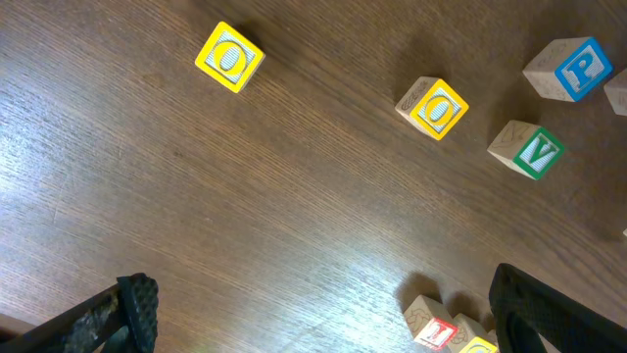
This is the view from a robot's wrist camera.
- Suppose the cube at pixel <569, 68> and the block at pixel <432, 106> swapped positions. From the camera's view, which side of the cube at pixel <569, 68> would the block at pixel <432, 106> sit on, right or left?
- right
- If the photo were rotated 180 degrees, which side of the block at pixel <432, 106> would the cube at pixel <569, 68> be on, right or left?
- left
